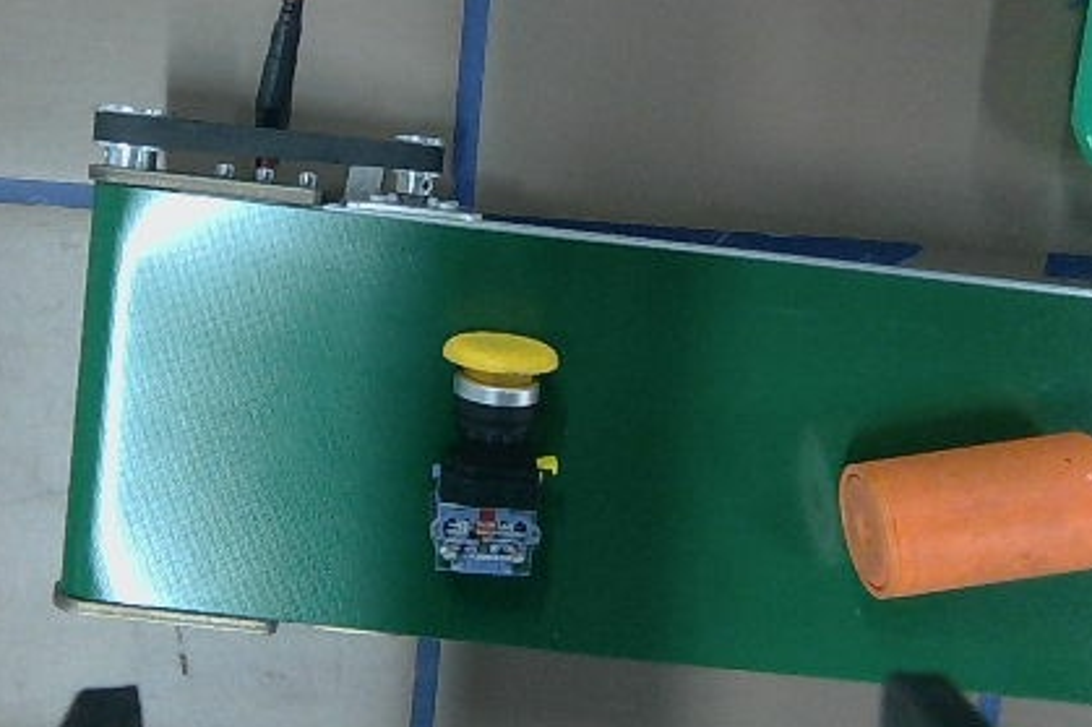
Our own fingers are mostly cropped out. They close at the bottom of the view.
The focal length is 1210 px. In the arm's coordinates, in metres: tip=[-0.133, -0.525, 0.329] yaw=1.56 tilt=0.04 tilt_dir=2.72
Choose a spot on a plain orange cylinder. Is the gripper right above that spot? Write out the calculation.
Plain orange cylinder: at (1017, 509)
Spot straight below the gripper: (439, 379)
Gap right in the picture ≈ 0.191 m
Gap up in the picture ≈ -0.044 m
Picture right, in the arm's axes = (cos(yaw), sin(yaw)) = (cos(1.56), sin(1.56)) = (0.011, 1.000)
Picture up, in the arm's axes = (-sin(yaw), cos(yaw)) = (-1.000, 0.011)
Move = gap right * picture right + gap up * picture up = 0.191 * (0.011, 1.000) + (-0.044) * (-1.000, 0.011) = (0.046, 0.191) m
Goal = tip + move = (-0.133, -0.525) + (0.046, 0.191) = (-0.087, -0.334) m
Length of the move = sqrt(0.046^2 + 0.191^2) = 0.196 m
Lined up (within 0.02 m)? 0.196 >= 0.02, so no
